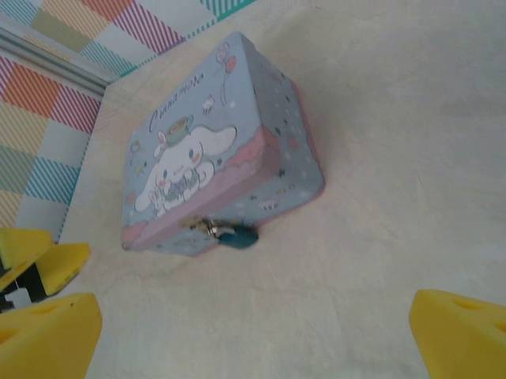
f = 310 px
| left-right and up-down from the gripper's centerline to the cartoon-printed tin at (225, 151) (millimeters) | 18 to the left, then 4 up |
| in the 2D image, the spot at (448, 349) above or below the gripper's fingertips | below |
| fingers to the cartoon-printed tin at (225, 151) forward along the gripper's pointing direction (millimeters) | 130 |
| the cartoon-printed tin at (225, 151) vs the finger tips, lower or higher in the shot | higher |
